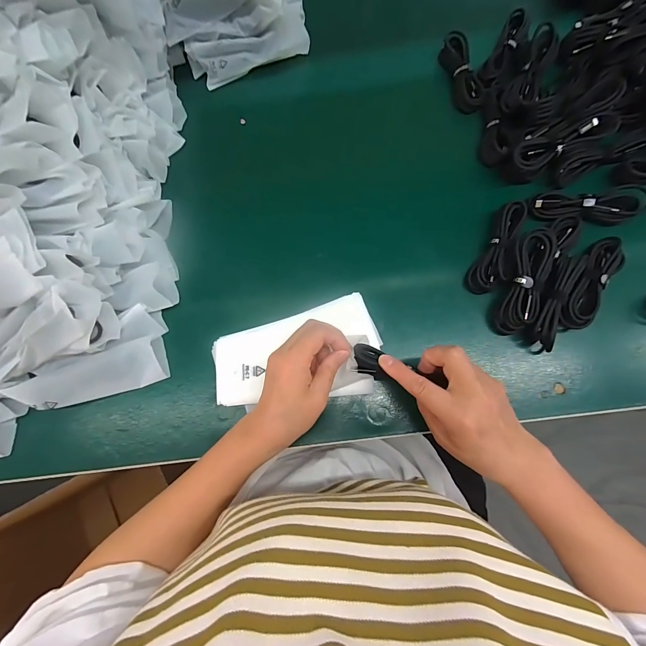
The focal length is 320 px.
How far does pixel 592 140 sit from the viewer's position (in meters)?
0.356

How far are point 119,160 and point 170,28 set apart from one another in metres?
0.232

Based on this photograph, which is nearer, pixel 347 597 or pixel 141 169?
pixel 347 597

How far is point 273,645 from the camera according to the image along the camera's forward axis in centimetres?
15.7

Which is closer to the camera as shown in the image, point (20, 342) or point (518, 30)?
point (20, 342)

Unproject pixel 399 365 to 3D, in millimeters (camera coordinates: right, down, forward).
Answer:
(71, 39, 296)

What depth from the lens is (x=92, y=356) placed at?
14.29 inches

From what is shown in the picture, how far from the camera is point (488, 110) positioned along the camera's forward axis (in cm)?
40.2

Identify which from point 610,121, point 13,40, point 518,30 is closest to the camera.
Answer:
point 13,40

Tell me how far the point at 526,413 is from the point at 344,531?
0.239 m

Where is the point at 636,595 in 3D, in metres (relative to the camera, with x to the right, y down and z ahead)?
(0.252, 0.219, 0.256)

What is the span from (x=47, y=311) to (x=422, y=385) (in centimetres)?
36.7

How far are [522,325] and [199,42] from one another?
552 mm

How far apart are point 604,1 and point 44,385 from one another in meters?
0.843

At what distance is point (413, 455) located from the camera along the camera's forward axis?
1.255ft

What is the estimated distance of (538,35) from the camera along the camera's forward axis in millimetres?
394

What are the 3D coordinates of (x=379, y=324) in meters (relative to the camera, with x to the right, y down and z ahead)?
(0.066, 0.002, 0.372)

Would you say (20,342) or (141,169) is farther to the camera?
(141,169)

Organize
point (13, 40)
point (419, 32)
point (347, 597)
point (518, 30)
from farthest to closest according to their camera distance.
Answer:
point (419, 32)
point (518, 30)
point (13, 40)
point (347, 597)

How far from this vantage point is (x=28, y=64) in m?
0.298

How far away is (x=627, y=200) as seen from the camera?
360 mm

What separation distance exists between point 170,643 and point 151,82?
57.2cm

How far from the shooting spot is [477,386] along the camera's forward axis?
0.262 meters
